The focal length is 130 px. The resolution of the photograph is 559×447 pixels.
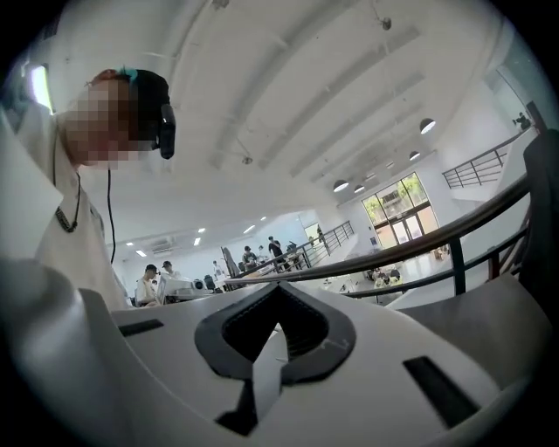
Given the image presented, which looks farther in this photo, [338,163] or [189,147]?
[338,163]

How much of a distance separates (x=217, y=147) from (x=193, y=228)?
70.59 inches

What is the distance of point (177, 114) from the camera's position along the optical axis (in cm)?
133.5

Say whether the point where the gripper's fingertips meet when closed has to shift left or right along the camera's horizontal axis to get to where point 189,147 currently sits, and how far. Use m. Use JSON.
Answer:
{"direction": "left", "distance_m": 1.766}

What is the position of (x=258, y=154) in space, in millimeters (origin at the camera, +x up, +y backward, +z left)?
(1827, -3391, 583)

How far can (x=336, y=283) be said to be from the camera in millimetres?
4496

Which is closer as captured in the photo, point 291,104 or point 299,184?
point 291,104

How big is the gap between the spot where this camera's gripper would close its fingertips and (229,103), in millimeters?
2715

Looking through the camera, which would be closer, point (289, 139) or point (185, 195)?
point (185, 195)

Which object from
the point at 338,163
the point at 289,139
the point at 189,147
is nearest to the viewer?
the point at 189,147

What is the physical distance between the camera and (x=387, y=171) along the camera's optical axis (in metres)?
4.833

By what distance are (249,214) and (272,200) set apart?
0.974 metres

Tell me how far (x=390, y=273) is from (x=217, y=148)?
7135 mm

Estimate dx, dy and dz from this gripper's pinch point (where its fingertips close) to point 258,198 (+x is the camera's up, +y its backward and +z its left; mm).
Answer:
(686, -3659, 582)

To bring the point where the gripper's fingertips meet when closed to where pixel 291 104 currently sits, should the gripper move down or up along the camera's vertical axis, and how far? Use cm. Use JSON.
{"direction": "up", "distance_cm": 247.6}

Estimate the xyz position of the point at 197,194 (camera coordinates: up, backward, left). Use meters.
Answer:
(0.588, -2.666, 1.824)

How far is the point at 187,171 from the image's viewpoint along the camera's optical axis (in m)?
2.557

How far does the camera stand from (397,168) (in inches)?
177.39

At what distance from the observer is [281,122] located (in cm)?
265.0

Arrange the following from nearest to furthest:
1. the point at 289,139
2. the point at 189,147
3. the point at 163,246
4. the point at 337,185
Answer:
the point at 189,147 → the point at 289,139 → the point at 337,185 → the point at 163,246

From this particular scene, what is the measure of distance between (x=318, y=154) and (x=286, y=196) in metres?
1.785

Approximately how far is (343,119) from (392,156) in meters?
3.367

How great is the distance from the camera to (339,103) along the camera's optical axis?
240.0cm

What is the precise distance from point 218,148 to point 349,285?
6669 millimetres

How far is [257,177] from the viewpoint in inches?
152.95

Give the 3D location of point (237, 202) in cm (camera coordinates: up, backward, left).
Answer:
(44.6, -326.7, 107.4)

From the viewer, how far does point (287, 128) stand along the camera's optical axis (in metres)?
2.903
